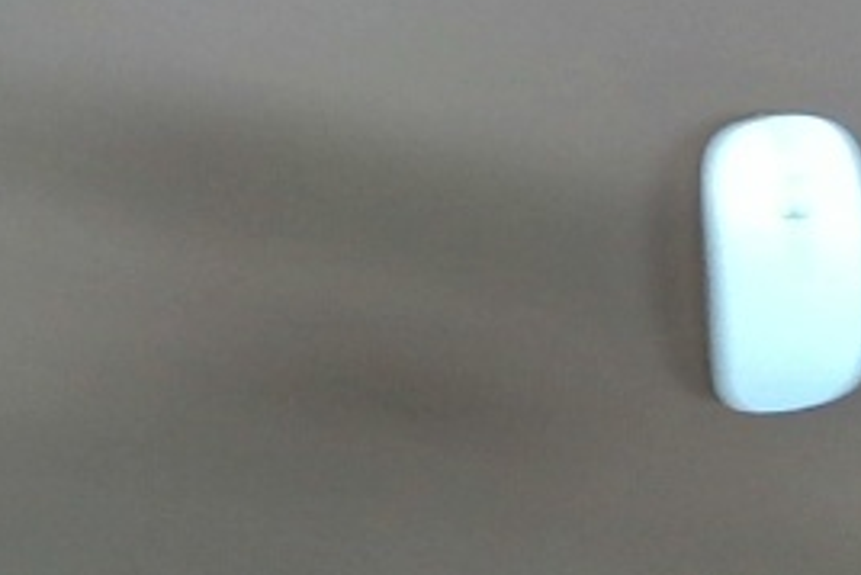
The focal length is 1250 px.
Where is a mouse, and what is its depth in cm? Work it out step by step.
Position in the image: (785, 261)
Edges: (785, 117), (799, 409)
Size in pixels = √((799 − 785)² + (409 − 117)²) = 292 px
Physical size ≈ 11.2 cm
Distance from the camera = focal length × physical size / size in pixels = 1250 × 11.2 / 292 = 47.9 cm
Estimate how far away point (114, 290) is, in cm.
44.4
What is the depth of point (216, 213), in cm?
44.3
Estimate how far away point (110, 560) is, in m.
0.465
